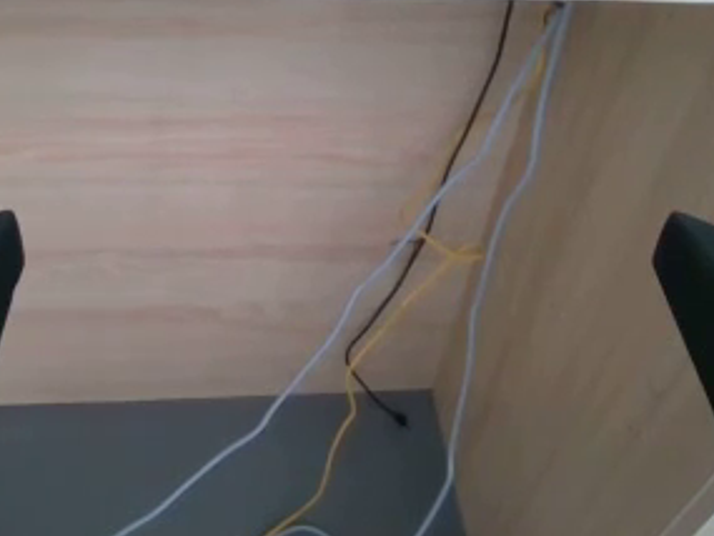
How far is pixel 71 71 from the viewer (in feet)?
2.660

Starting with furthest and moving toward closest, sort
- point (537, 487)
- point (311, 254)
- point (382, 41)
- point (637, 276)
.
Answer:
point (311, 254), point (537, 487), point (382, 41), point (637, 276)

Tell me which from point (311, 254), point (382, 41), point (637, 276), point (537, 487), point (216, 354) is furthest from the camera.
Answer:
point (216, 354)

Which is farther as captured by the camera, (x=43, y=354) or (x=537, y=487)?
(x=43, y=354)

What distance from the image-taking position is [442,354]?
122.5 centimetres

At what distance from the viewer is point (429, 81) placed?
2.906ft

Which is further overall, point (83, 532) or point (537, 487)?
point (83, 532)

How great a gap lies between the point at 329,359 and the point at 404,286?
6.99 inches

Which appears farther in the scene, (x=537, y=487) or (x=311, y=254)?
(x=311, y=254)

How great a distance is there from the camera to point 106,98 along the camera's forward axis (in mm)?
840

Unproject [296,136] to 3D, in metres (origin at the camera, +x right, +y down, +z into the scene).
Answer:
(-0.069, -0.142, 0.913)

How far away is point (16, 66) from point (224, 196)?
273mm

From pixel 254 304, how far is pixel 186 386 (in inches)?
8.12

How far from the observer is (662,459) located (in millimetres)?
707

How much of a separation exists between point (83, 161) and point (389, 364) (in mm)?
546

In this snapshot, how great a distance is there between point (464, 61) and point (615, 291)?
28.5 centimetres

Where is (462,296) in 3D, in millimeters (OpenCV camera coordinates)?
(137, 43, 1135)

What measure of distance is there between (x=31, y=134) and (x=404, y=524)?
70.5 centimetres

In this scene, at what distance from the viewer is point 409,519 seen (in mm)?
1150

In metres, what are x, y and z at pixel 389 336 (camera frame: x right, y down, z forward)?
(0.041, 0.102, 1.181)

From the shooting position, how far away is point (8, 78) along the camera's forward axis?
31.59 inches

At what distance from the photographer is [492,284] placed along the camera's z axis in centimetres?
102.8

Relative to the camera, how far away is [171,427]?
118.0 cm
